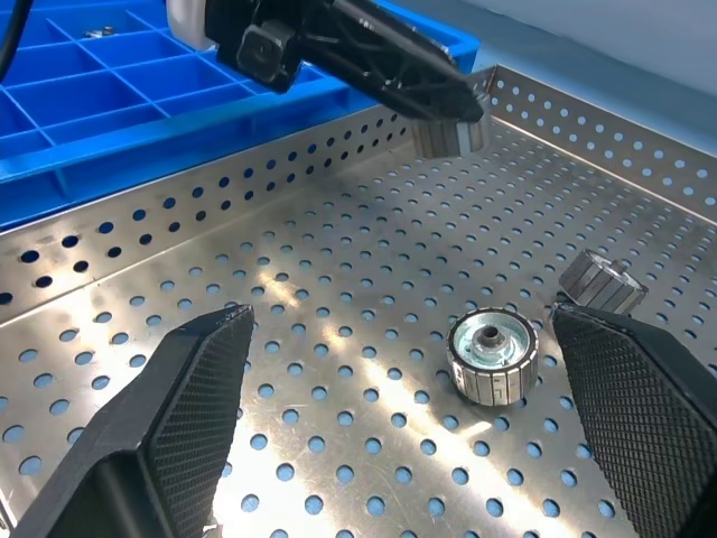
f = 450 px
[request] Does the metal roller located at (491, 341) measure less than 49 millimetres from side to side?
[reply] Yes
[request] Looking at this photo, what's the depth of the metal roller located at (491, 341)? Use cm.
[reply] 18.8 centimetres
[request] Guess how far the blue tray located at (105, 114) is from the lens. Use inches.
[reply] 10.1 inches
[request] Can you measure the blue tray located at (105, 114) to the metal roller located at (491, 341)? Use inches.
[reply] 9.6 inches
